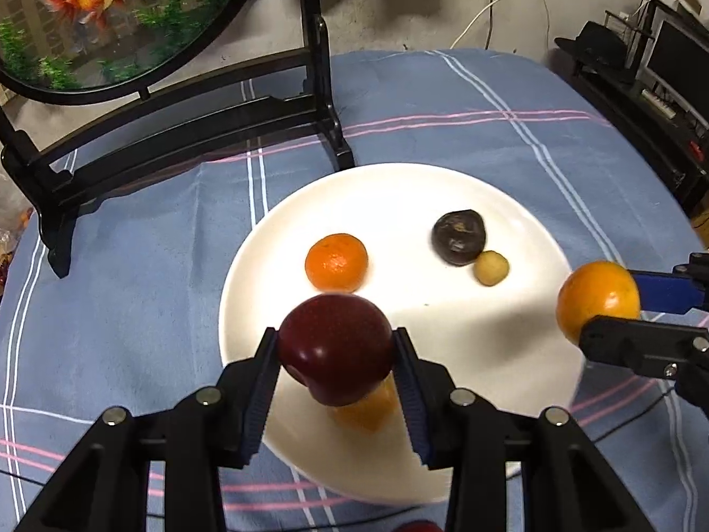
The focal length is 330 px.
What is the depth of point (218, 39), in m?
0.74
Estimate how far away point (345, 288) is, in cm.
21.7
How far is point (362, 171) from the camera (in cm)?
27.0
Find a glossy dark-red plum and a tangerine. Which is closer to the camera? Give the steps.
Glossy dark-red plum: pixel (336, 348), depth ≈ 9.6 cm
Tangerine: pixel (336, 263), depth ≈ 21.2 cm
Depths: 9.6 < 21.2
Closer to the camera: glossy dark-red plum
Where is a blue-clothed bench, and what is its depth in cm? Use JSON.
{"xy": [467, 117], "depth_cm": 33.6}
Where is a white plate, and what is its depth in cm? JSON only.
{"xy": [520, 228], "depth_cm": 23.4}
